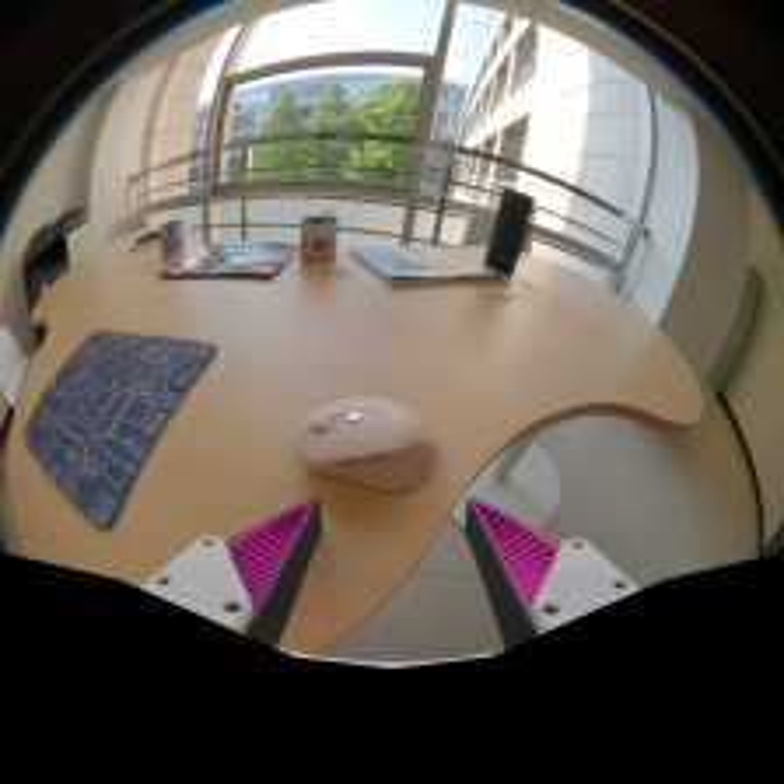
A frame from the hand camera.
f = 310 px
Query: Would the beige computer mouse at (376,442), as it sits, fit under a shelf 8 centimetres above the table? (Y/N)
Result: Y
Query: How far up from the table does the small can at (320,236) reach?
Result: As it sits, the small can at (320,236) is 8.1 centimetres tall.
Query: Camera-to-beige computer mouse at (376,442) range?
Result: The beige computer mouse at (376,442) appears at a camera distance of 21.5 centimetres.
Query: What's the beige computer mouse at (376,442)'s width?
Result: The breadth of the beige computer mouse at (376,442) is about 6.4 centimetres.
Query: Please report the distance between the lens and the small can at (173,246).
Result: In camera coordinates, the small can at (173,246) has a depth of 56.0 centimetres.
